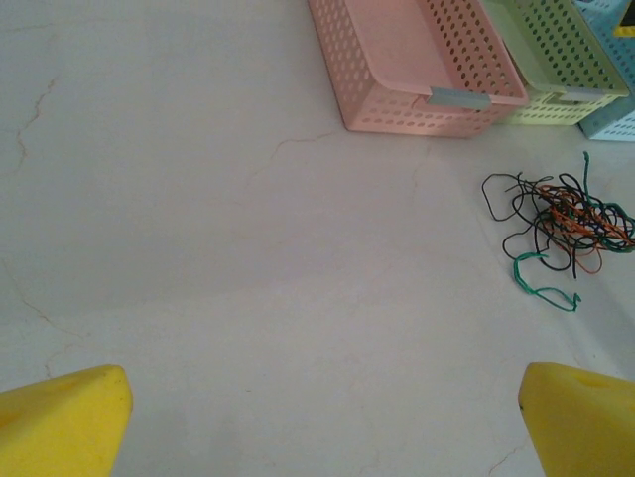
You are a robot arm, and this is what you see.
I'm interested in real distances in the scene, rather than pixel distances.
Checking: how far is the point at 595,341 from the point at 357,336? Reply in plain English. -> approx 11.7 inches
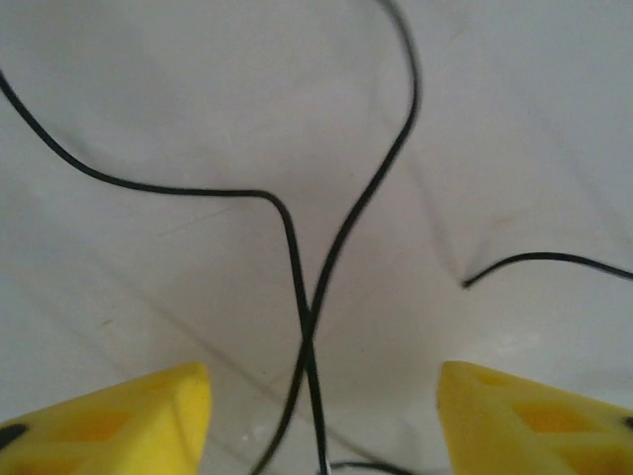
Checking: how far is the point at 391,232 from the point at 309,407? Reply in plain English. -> approx 2.1 inches
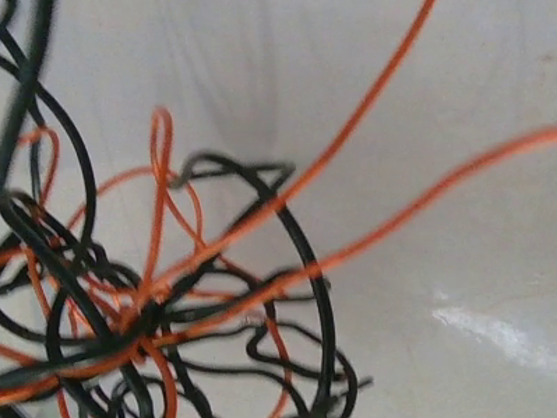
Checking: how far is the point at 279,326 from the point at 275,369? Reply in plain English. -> approx 0.7 inches
